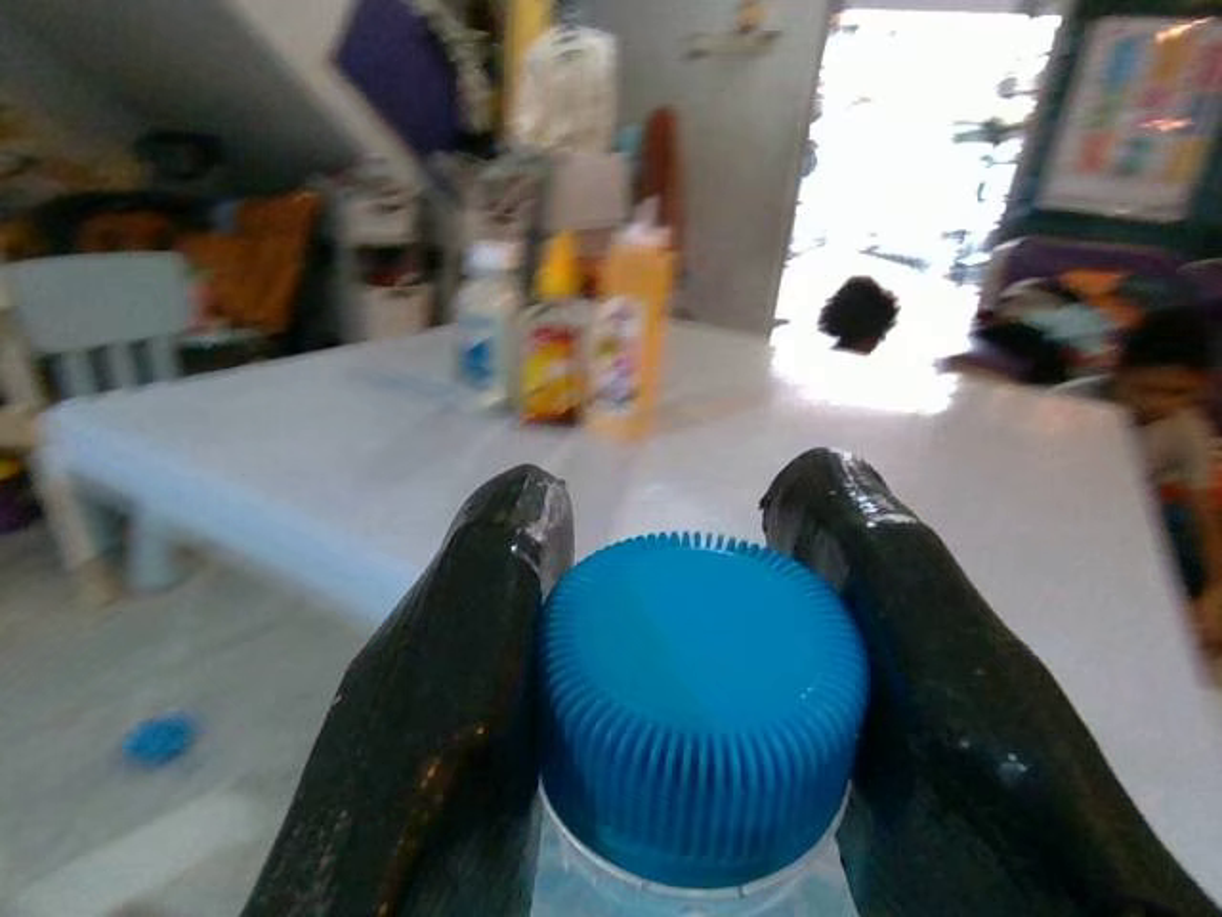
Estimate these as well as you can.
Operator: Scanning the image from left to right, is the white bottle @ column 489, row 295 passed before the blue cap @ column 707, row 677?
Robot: yes
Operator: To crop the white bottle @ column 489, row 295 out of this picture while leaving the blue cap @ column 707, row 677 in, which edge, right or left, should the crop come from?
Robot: left
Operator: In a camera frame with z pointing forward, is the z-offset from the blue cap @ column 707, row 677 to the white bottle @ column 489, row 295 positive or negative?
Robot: positive
